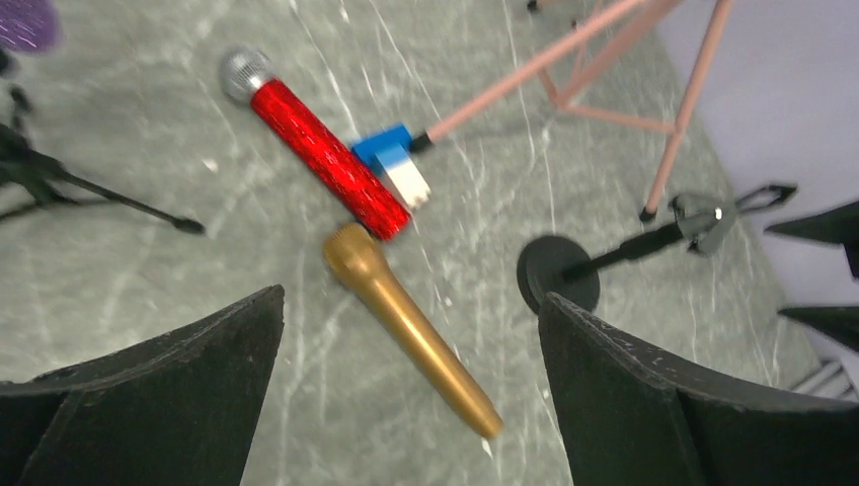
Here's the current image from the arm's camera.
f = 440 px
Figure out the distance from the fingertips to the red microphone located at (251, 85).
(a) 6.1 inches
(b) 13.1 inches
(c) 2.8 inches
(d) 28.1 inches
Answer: (b) 13.1 inches
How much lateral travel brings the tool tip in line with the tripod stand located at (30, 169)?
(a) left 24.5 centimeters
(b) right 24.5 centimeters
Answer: (a) left 24.5 centimeters
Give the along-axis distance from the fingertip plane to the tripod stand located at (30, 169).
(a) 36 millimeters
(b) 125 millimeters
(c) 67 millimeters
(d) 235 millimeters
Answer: (b) 125 millimeters
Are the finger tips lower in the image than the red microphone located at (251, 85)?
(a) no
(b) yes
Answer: (b) yes
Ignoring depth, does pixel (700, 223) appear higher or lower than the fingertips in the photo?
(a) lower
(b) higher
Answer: (b) higher
